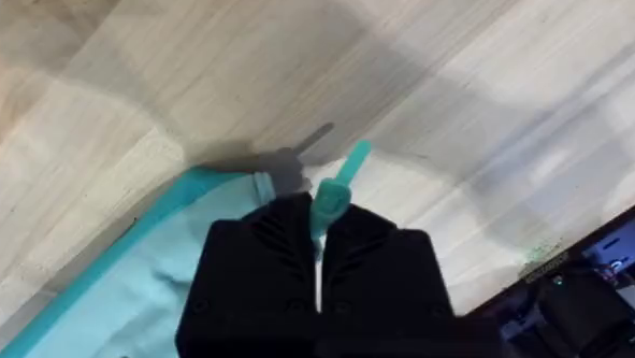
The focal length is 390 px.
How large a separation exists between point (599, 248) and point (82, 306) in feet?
1.289

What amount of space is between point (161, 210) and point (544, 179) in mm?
271

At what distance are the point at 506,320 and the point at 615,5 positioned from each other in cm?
27.9

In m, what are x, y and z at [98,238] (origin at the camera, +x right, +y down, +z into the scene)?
(-0.128, 0.035, 0.229)

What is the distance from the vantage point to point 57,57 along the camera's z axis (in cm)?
16.9

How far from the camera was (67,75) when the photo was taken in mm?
174

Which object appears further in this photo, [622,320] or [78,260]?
[622,320]

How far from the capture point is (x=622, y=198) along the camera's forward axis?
1.118ft

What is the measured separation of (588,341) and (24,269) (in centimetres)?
40.2

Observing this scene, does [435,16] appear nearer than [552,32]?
Yes

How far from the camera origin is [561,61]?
0.783 ft

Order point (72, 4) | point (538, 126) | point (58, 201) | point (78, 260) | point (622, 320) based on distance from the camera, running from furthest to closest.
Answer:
point (622, 320), point (538, 126), point (78, 260), point (58, 201), point (72, 4)

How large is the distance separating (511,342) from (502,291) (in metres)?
0.053

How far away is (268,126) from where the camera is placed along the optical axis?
215mm

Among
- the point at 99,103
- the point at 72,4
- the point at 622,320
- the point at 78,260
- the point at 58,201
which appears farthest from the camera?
the point at 622,320

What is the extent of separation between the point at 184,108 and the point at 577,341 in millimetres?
346

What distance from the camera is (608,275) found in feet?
1.137

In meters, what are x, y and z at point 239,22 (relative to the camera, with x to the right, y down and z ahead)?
(-0.036, -0.072, 0.179)

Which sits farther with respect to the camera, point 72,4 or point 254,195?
point 254,195

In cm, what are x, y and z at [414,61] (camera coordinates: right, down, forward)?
(5.3, -6.4, 21.4)

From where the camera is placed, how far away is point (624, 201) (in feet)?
1.127

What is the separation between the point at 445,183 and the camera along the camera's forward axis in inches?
10.84

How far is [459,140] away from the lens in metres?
0.255
